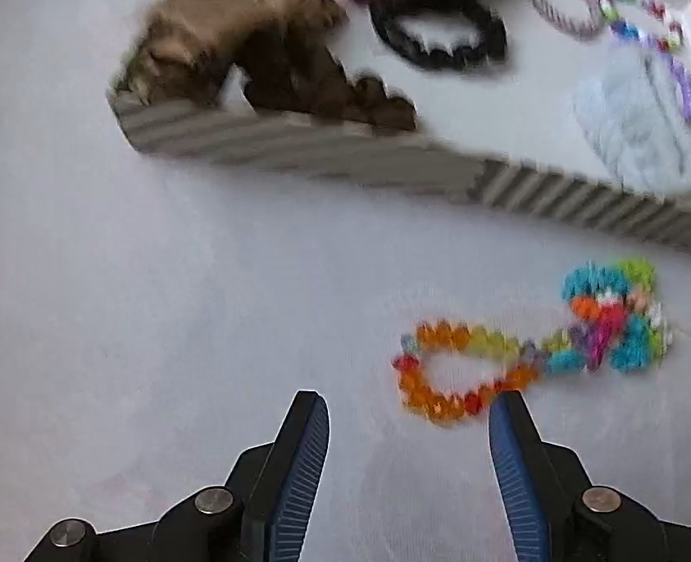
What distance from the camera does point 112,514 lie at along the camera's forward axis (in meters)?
0.152

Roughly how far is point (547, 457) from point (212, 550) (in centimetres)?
6.3

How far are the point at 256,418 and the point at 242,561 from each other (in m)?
0.099

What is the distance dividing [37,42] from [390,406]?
0.859 feet

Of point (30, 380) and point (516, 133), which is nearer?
point (30, 380)

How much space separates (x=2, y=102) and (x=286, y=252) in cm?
17.6

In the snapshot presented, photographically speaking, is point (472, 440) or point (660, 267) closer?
point (472, 440)

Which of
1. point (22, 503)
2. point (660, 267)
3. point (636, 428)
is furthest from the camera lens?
point (660, 267)

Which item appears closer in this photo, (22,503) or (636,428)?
(22,503)

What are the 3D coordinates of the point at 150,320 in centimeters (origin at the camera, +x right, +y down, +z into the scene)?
(-7.3, 1.4, 17.7)

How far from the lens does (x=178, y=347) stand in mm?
175

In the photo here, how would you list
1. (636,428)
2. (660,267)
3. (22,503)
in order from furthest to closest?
(660,267), (636,428), (22,503)

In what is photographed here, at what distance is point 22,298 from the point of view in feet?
0.574

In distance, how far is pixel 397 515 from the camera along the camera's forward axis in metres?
0.160

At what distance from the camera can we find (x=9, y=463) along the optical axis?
153 millimetres

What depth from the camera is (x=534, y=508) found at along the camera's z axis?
7.5 centimetres

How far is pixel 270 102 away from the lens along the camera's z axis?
0.180m

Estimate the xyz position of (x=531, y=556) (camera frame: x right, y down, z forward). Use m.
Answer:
(0.030, 0.047, 0.072)

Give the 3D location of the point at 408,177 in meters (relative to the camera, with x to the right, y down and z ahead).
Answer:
(0.024, -0.040, 0.191)

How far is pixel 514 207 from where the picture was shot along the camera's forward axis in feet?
0.654

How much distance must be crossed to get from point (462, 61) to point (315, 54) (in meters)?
0.073

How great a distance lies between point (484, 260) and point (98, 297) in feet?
0.500

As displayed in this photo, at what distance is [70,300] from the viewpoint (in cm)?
17.7
